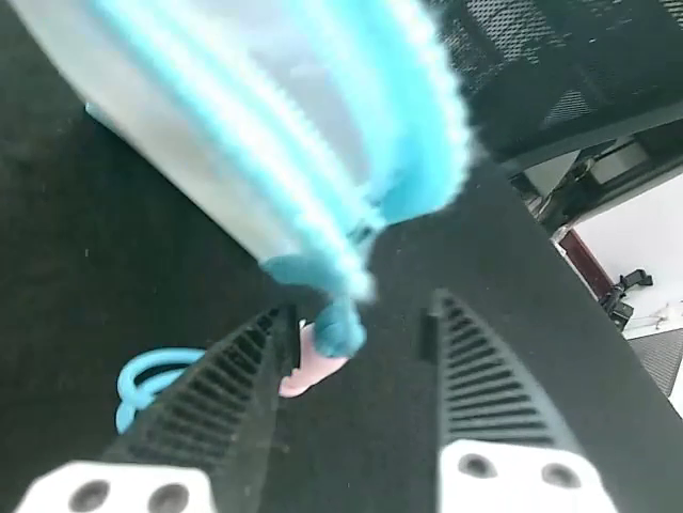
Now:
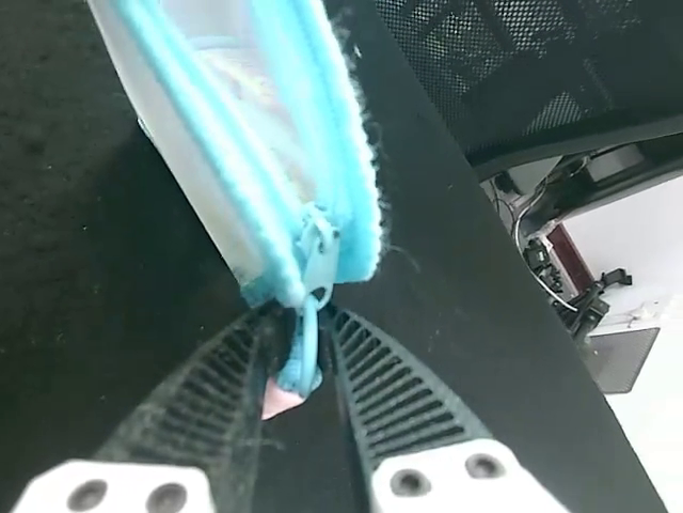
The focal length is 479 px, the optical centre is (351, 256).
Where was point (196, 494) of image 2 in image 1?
on the gripper
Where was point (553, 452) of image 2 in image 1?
[628, 471]
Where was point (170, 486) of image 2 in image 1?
on the gripper
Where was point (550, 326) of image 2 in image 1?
[602, 329]
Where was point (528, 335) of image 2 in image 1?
[581, 341]
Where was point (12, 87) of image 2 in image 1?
out of view
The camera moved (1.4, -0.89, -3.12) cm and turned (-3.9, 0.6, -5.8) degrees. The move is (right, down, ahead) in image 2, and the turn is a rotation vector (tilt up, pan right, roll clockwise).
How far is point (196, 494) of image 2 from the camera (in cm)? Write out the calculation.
Same point in image 1: it moves with the camera, so can't triangulate
Estimated depth ≈ 7.5 cm
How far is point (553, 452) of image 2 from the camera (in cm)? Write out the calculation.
Same point in image 1: (628, 471)
Lens distortion: small
With the camera's turn undone = (628, 471) rotated by (3.9, -0.6, 5.8) degrees = (593, 457)
Shift in x = 593 - 553 = 40 px
Pixels from centre = 593 - 351 = 242 px
Depth = (focal length * move right - pixels from centre * move ahead) / shift = (479 * 1.4 - 242 * (-3.12)) / 40 = (670.6 - (-755.04)) / 40 = 1425.64 / 40 = 35.6 cm
